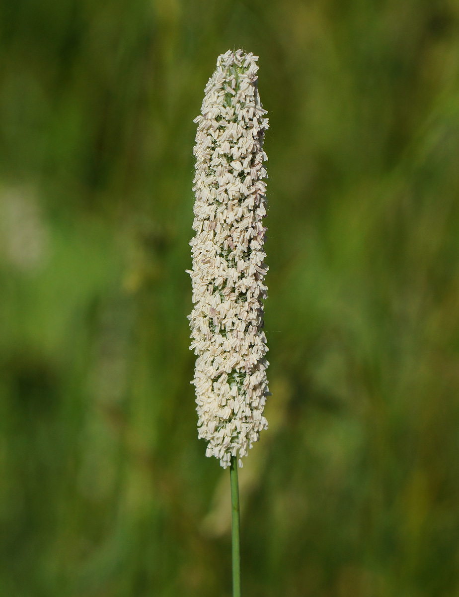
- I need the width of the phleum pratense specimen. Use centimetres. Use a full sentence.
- The true width of the phleum pratense specimen is 1.0 centimeters.
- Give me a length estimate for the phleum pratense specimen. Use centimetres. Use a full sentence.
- Along its longest axis, the phleum pratense specimen measures 6.0 centimeters.
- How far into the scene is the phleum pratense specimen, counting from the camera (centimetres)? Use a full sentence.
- From where the picture was taken, the phleum pratense specimen is about 12.5 centimeters away.
